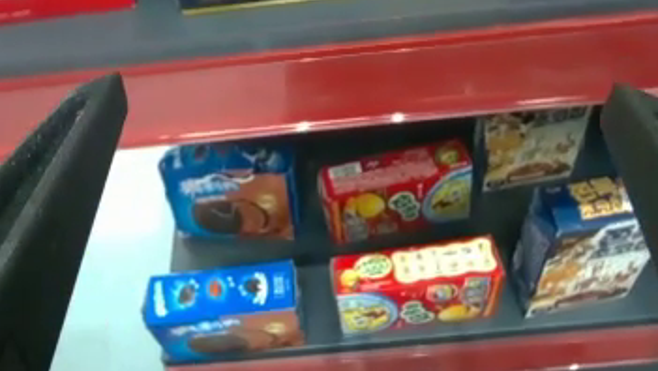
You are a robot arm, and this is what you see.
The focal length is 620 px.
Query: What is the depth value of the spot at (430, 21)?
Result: about 11.1 inches
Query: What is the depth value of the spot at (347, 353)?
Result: about 25.0 inches
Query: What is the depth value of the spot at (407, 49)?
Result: about 11.0 inches
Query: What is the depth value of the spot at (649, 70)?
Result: about 11.7 inches
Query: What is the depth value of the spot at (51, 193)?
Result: about 3.5 inches
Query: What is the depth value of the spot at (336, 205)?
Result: about 25.4 inches
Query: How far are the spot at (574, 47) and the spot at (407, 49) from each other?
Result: about 3.0 inches
